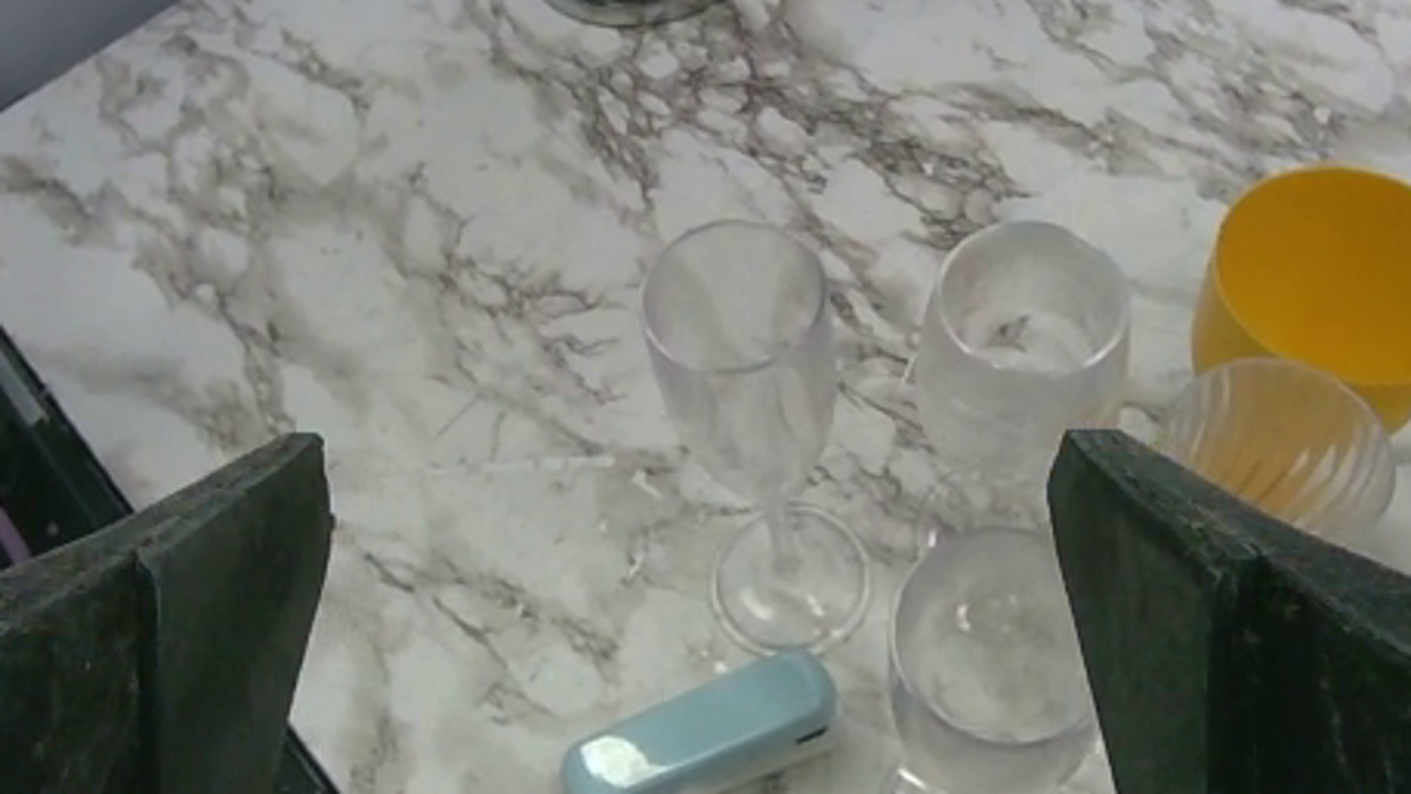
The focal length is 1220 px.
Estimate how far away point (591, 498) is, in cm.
54.4
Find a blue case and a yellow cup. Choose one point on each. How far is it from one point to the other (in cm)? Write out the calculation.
Blue case: pixel (764, 715), depth ≈ 43.3 cm
Yellow cup: pixel (1347, 273), depth ≈ 40.7 cm
Gap across the image ≈ 25.1 cm
Depth gap = 43.3 - 40.7 = 2.6 cm
Straight-line distance = √(gap across the image² + depth gap²) = √(25.1² + 2.6²) = 25.2 cm
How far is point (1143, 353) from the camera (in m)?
0.555
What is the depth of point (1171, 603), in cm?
11.0
